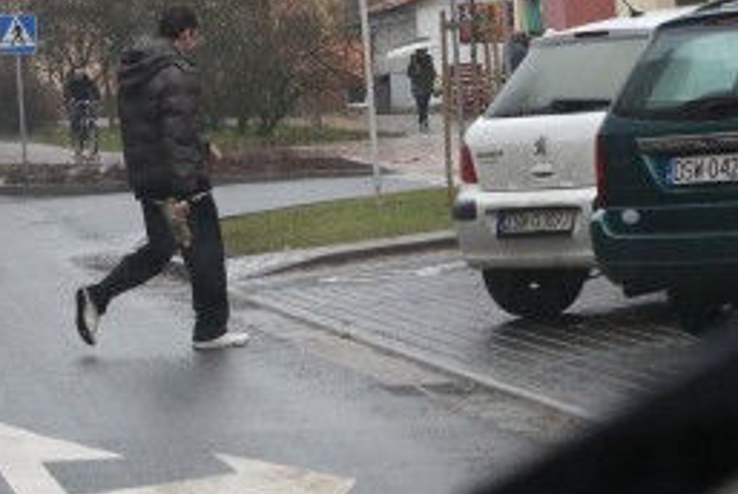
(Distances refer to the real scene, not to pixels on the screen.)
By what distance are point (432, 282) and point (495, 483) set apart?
16.3m

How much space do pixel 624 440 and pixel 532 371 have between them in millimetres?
10823

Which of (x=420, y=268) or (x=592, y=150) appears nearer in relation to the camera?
(x=592, y=150)

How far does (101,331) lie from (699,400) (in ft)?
46.7

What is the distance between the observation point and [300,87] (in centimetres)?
4937

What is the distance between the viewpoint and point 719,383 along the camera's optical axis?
1.33m

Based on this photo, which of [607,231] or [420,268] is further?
[420,268]

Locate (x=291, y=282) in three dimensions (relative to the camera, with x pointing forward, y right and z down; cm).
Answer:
(1841, -53, 25)

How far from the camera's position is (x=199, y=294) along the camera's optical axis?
14.0m

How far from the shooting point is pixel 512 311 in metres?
14.9

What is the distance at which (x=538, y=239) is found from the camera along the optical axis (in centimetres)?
1445

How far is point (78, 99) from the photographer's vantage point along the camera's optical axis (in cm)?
4868

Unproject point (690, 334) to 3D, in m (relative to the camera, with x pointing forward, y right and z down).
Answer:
(13.34, 1.57, 0.42)

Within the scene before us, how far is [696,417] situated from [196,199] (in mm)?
13049

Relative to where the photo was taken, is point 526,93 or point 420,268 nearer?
point 526,93

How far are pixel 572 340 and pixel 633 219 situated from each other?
116 centimetres

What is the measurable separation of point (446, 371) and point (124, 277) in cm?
282

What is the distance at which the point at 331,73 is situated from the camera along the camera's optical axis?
49804 millimetres

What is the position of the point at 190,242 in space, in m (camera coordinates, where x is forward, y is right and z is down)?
(14.12, -0.93, -0.02)

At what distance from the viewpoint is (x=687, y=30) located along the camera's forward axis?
1293 centimetres

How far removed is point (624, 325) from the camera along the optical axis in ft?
47.3
